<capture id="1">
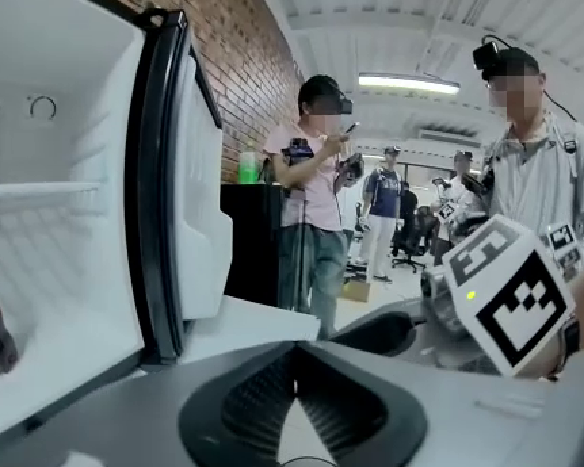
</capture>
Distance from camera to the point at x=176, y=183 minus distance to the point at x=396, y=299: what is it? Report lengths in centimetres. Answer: -191.1
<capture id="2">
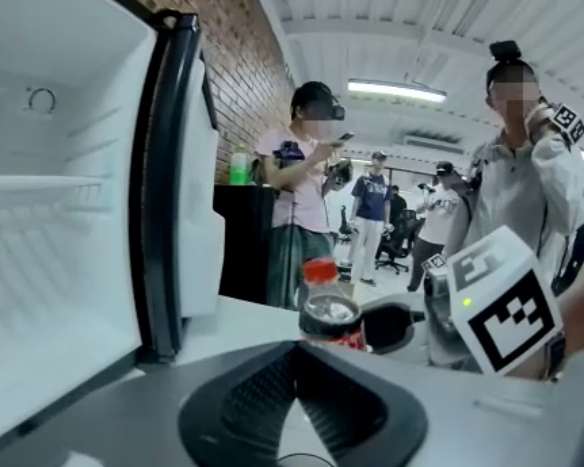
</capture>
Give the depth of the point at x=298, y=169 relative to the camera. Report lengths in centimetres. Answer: 94.8
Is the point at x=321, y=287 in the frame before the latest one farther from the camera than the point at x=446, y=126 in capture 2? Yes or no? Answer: No
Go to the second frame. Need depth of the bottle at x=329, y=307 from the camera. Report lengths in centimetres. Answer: 15.8
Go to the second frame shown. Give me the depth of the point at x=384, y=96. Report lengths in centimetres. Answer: 291.8
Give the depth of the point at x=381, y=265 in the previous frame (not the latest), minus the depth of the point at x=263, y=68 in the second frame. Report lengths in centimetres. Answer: 133.4
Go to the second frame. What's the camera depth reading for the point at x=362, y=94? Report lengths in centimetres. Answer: 293.8
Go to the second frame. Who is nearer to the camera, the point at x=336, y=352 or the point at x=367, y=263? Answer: point at x=336, y=352
